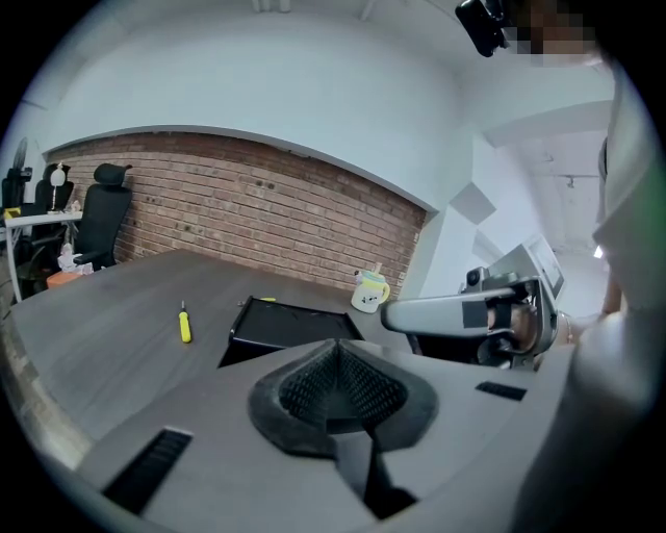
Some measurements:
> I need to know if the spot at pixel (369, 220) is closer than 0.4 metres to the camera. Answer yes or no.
no
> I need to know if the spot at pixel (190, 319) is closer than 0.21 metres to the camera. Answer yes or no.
no
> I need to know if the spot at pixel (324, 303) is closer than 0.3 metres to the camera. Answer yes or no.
no
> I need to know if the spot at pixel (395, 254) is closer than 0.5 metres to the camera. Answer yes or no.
no
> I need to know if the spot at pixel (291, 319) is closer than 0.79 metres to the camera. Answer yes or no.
yes
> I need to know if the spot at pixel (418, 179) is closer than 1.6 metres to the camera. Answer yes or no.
yes
